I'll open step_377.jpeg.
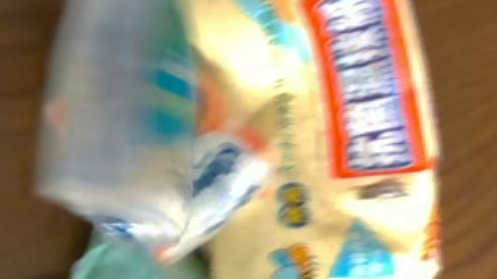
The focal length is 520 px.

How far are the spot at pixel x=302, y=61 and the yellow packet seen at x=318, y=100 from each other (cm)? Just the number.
1.8
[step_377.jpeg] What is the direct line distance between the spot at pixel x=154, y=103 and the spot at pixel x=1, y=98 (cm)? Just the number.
6.8
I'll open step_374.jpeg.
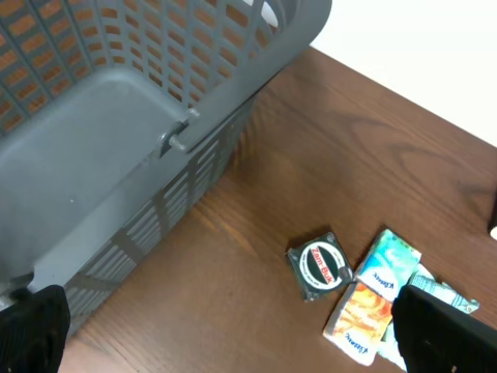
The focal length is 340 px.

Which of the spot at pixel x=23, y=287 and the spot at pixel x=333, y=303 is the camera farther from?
spot at pixel x=333, y=303
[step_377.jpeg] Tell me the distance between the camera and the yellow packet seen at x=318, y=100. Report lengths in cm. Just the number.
21.8
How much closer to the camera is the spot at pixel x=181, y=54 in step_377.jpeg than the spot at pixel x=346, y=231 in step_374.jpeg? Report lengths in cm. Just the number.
25.4
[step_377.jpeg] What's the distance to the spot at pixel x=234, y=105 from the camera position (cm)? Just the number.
19.7
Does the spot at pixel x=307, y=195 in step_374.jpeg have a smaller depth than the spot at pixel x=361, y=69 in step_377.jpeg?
no
